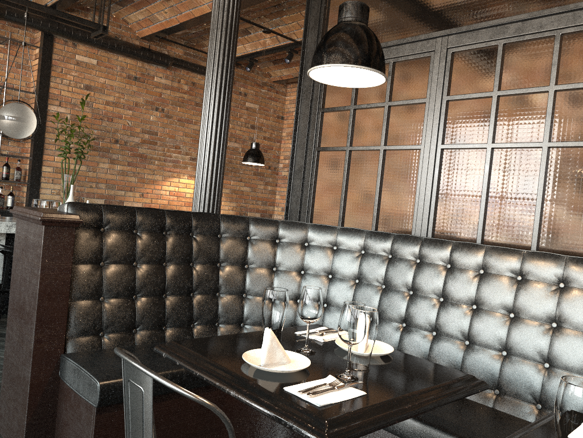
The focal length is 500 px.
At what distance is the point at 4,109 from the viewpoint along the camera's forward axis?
4.69m

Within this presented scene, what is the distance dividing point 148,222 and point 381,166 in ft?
5.32

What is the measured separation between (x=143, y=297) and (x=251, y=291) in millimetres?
652

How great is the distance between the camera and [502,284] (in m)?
2.35

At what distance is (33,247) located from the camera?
2356mm

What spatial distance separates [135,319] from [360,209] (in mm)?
1727

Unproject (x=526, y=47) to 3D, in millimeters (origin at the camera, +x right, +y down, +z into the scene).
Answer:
(1313, -958, 2817)

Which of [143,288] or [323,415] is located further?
[143,288]

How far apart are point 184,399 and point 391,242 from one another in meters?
1.37

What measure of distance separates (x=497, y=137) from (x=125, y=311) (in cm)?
227

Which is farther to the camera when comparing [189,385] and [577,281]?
[189,385]

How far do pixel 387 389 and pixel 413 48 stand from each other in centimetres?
246

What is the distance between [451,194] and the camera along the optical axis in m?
3.10

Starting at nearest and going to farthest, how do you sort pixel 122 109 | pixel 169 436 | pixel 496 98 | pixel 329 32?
1. pixel 329 32
2. pixel 169 436
3. pixel 496 98
4. pixel 122 109

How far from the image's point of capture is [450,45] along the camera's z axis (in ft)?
10.3

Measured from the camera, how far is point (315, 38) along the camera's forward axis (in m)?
4.04

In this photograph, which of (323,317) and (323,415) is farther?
(323,317)

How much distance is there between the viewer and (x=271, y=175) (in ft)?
30.1

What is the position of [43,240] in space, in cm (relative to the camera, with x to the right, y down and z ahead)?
(-111, 10, 227)

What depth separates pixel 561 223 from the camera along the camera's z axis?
2632 mm

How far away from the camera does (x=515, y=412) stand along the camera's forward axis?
2171 millimetres

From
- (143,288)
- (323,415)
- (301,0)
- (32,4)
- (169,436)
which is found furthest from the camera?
(301,0)

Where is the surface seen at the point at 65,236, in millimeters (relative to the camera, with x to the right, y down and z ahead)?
(-1046, 83, 2334)
